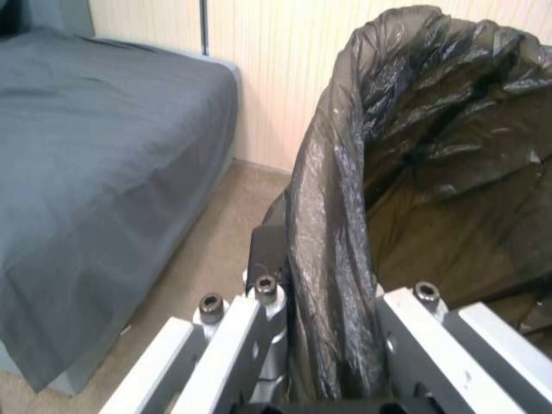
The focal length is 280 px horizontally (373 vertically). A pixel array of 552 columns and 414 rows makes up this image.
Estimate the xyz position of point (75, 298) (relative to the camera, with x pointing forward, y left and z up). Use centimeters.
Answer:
(35.4, 25.4, -8.1)

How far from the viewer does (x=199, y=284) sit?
69.0 centimetres

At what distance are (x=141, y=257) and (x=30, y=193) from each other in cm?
16.4

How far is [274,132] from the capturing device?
101.9 cm

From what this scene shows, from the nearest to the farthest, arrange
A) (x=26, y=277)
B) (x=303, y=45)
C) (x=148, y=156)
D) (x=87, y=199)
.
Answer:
(x=26, y=277)
(x=87, y=199)
(x=148, y=156)
(x=303, y=45)

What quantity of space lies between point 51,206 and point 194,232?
0.475 meters

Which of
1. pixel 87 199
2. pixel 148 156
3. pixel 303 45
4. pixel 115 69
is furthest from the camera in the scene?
pixel 303 45

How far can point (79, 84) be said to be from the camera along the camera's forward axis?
61.9cm

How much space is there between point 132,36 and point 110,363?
2.699ft

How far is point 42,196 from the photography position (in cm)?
35.0

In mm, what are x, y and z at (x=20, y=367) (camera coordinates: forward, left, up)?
(326, 297, -135)

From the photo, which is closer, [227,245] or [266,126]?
[227,245]

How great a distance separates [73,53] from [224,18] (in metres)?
0.432

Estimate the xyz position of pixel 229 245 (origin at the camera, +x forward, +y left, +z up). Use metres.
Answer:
(0.792, 0.130, -0.070)

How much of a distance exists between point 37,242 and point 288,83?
0.769 meters

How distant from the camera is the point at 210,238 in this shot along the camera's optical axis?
2.635ft

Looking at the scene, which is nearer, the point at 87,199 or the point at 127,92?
the point at 87,199

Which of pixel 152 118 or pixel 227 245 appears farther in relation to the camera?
pixel 227 245

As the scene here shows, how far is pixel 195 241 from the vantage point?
0.789 meters

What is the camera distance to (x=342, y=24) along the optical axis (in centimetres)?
81.5

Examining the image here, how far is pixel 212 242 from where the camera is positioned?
793 mm

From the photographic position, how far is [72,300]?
35.1cm

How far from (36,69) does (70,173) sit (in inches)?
17.21
